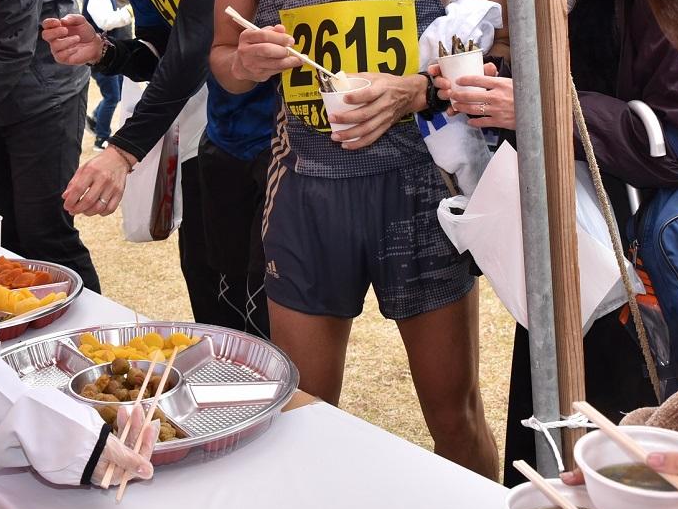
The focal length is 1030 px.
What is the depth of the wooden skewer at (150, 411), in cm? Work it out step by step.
Endpoints: (174, 346), (116, 499)
Actual span ≈ 25.0 cm
Span in the image = √((174 - 116)² + (499 - 346)²) = 164 px
Depth = focal length × actual span / span in the image = 1030 × 25.0 / 164 = 157.0 cm
